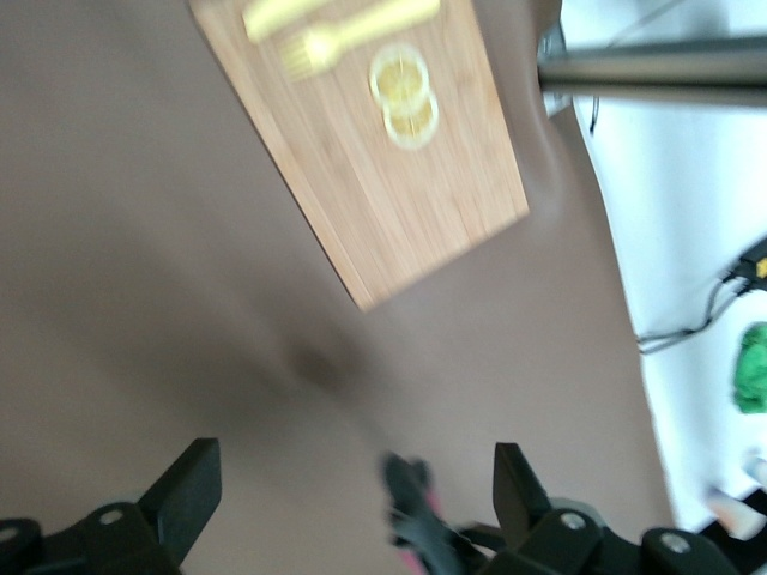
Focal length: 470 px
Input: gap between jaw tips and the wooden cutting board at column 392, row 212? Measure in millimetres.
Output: 368 millimeters
